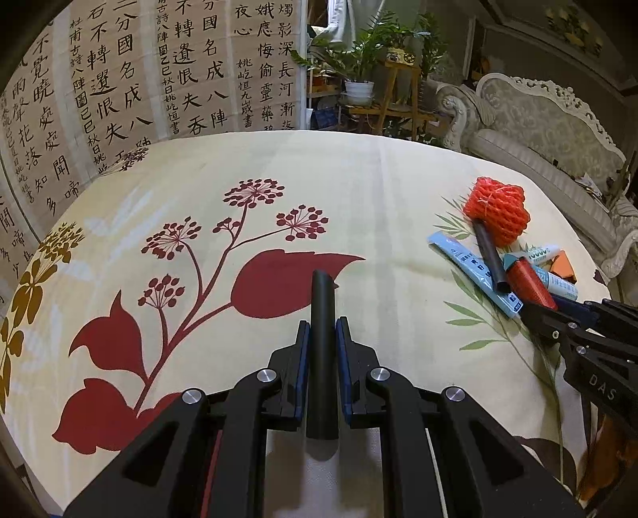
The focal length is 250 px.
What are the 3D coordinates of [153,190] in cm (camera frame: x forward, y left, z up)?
(22.8, 19.9, 9.1)

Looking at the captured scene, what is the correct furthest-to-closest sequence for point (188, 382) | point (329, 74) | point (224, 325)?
point (329, 74) → point (224, 325) → point (188, 382)

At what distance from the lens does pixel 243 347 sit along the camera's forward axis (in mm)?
120

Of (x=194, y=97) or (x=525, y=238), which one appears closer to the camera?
(x=525, y=238)

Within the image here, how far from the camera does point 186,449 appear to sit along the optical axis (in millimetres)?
43

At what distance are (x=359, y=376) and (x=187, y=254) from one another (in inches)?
5.84

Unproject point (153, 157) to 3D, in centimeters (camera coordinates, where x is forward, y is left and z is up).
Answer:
(29.9, 27.5, 18.0)

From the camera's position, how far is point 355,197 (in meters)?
0.215

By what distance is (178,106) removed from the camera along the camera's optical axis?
60.3 centimetres

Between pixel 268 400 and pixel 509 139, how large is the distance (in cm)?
188.5

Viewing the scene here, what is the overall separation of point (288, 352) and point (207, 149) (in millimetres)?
329

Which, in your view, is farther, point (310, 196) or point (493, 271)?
point (310, 196)

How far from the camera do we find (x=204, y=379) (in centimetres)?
10.6

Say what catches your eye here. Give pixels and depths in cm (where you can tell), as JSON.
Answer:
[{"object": "floral tablecloth", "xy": [359, 191], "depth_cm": 22.3}, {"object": "black tube", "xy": [322, 303], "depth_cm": 13.1}, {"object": "red cylinder", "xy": [532, 281], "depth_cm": 12.9}, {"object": "ornate sofa", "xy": [550, 131]}, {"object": "calligraphy screen", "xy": [120, 79]}, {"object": "wooden stand", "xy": [399, 87], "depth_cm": 104.0}]

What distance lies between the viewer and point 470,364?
0.114 m

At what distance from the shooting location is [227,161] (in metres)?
0.266

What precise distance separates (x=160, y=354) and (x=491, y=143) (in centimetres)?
176.2

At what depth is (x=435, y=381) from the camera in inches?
4.30
